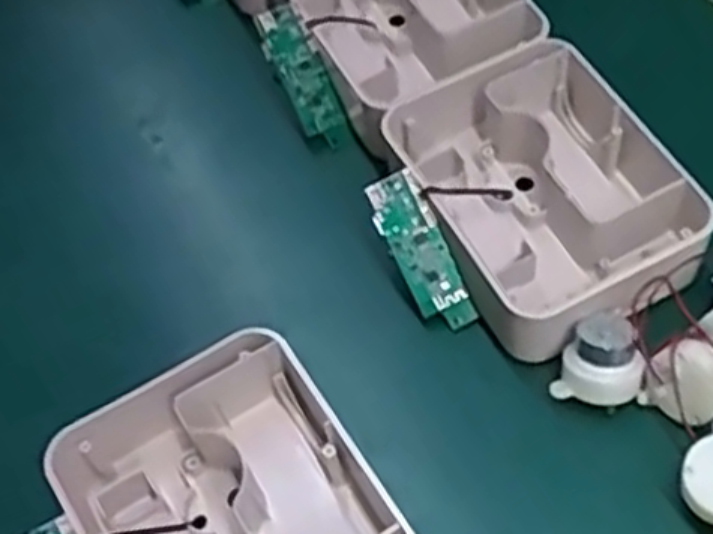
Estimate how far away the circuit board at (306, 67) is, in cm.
47.2
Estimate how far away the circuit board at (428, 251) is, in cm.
42.1
